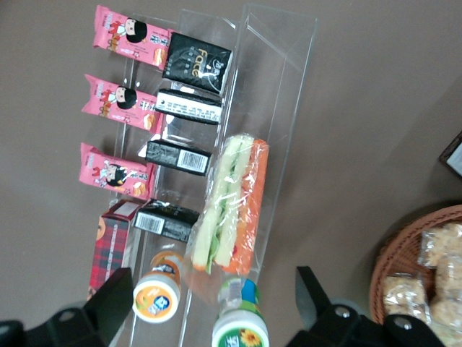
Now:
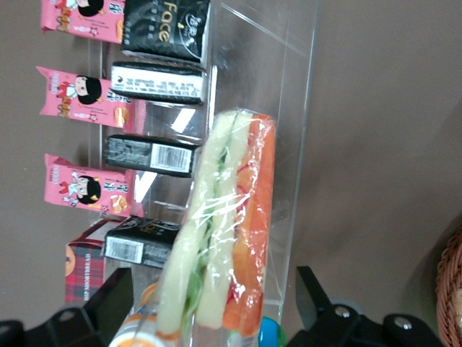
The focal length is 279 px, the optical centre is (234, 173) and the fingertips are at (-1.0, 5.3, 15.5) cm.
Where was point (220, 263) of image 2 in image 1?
[230, 231]
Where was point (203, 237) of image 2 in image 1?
[220, 216]
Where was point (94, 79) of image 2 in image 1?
[132, 90]
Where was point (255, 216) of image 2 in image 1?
[251, 206]
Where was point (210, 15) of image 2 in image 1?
[230, 60]
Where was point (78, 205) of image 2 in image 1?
[106, 186]
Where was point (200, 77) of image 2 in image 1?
[220, 107]
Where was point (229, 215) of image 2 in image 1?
[235, 204]
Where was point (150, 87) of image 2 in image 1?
[184, 110]
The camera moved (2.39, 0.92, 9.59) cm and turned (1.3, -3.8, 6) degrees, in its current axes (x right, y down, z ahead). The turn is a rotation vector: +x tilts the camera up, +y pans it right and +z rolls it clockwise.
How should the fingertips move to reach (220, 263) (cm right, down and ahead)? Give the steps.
Match in image 1: (230, 231)
Lens distortion: small
With the camera's turn undone = (230, 231) rotated by (-1.3, 3.8, -6) degrees = (255, 237)
Disparity in x = 255 − 220 = 35 px
Pixels from centre = 255 − 234 = 21 px
Depth = (focal length × move right − pixels from centre × move ahead) / disparity = (279 × 2.39 − 21 × 9.59) / 35 = (666.81 − 201.39) / 35 = 465.42 / 35 = 13.3 cm
Right of the camera = (x − centre x) × depth / focal length = (220 − 234) × 13.3 / 279 = -0.7 cm
Down from the camera = (y − centre y) × depth / focal length = (263 − 173) × 13.3 / 279 = 4.3 cm
Offset = (right, down, depth) − fingertips = (-0.7, 4.3, 13.3) − (-1.0, 5.3, 15.5) = (0.3, -1.0, -2.2) cm
Between the fingers? maybe
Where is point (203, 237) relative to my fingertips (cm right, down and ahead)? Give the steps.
Match in image 1: (220, 216)
Lens distortion: small
With the camera's turn undone = (220, 216) rotated by (-1.3, 3.8, -6) degrees = (243, 223)
Disparity in x = 243 − 203 = 40 px
Pixels from centre = 243 − 234 = 9 px
Depth = (focal length × move right − pixels from centre × move ahead) / disparity = (279 × 2.39 − 9 × 9.59) / 40 = (666.81 − 86.31) / 40 = 580.5 / 40 = 14.5 cm
Right of the camera = (x − centre x) × depth / focal length = (203 − 234) × 14.5 / 279 = -1.6 cm
Down from the camera = (y − centre y) × depth / focal length = (237 − 173) × 14.5 / 279 = 3.3 cm
Offset = (right, down, depth) − fingertips = (-1.6, 3.3, 14.5) − (-1.0, 5.3, 15.5) = (-0.6, -2.0, -1.0) cm
Between the fingers? no
